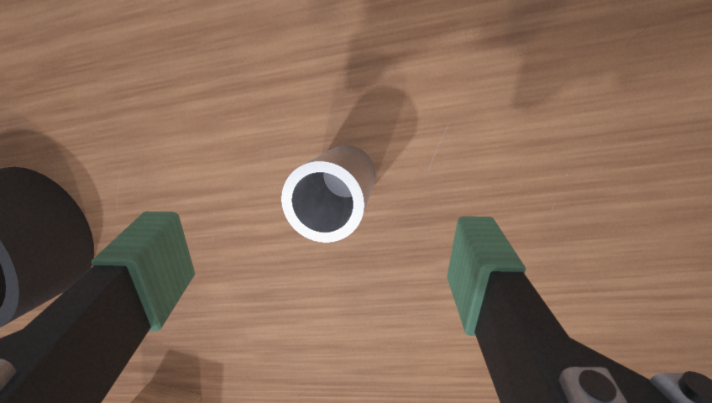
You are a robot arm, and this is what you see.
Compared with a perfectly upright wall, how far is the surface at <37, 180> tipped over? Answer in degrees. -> 0°
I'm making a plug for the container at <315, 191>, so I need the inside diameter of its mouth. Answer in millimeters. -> 26 mm
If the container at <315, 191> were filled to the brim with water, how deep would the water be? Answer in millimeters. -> 51 mm
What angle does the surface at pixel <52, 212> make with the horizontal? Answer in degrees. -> 90°
